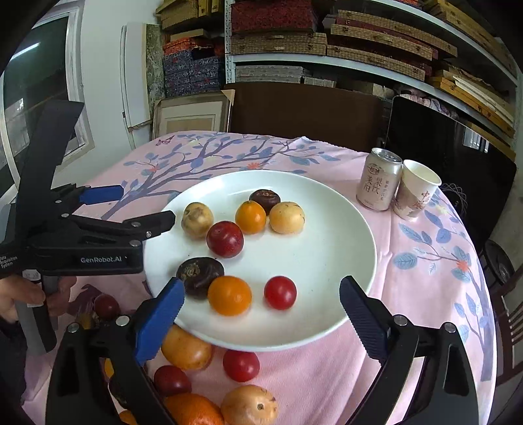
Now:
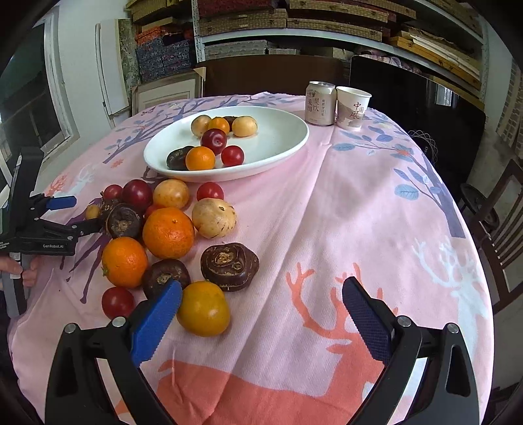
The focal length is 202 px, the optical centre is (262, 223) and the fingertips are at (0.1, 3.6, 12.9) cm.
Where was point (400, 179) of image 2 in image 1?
[457, 318]
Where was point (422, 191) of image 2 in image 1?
[472, 329]
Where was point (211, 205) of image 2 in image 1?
[248, 407]
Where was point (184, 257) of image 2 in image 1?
out of view
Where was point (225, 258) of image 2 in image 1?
out of view
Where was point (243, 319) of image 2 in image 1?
out of view
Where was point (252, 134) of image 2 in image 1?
[297, 230]
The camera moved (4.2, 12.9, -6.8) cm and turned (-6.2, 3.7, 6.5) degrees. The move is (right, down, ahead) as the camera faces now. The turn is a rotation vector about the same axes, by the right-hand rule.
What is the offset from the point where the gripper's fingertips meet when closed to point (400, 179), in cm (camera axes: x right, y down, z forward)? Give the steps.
Same point in image 1: (457, 318)
Lens distortion: too large to triangulate
Depth by eye ≈ 22.1 cm
Right of the camera ≈ 18.5 cm
Down from the camera ≈ -5.9 cm
Offset = (right, down, depth) − fingertips = (18.5, -5.9, 22.1) − (0.1, 3.6, 12.9) = (18.4, -9.5, 9.2) cm
Is that point where the fingertips would close? no
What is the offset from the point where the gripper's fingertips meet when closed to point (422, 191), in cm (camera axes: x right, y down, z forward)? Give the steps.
Same point in image 1: (472, 329)
Lens distortion: too large to triangulate
Depth by eye ≈ 20.8 cm
Right of the camera ≈ 21.8 cm
Down from the camera ≈ -4.3 cm
Offset = (right, down, depth) − fingertips = (21.8, -4.3, 20.8) − (0.1, 3.6, 12.9) = (21.7, -7.9, 7.9) cm
Is that point where the fingertips would close? no
